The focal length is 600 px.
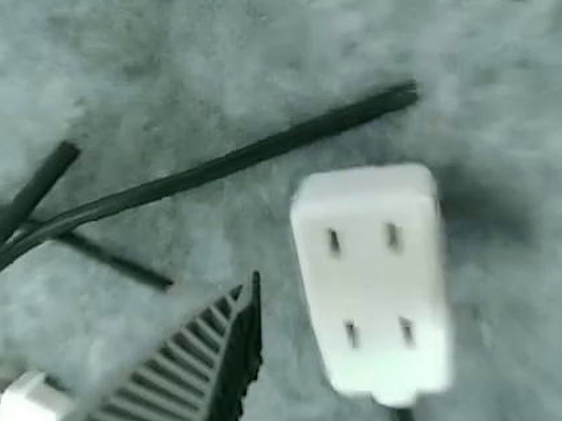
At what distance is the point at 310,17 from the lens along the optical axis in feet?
0.415

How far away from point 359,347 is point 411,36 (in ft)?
0.227

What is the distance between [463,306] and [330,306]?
36 millimetres

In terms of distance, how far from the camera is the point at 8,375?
177 mm

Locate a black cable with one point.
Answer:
[240,154]

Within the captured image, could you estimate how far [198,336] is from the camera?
0.355 ft

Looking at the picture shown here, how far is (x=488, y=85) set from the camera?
0.125 meters

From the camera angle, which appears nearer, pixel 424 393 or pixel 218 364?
pixel 218 364

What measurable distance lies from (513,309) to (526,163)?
0.037m

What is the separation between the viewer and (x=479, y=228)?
0.448ft

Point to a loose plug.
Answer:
(20, 411)

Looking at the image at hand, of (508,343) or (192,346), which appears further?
(508,343)

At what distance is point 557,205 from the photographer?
13.2 cm

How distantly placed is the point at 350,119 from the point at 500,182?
0.036 m

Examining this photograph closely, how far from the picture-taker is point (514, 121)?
0.126 metres

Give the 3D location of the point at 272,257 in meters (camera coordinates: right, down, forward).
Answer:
(-0.002, 0.012, 0.149)

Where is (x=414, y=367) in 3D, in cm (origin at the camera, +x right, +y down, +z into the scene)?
(3.0, 3.6, 13.6)

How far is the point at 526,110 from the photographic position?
12.5 cm

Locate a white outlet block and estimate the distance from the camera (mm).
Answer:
(374, 277), 127 mm
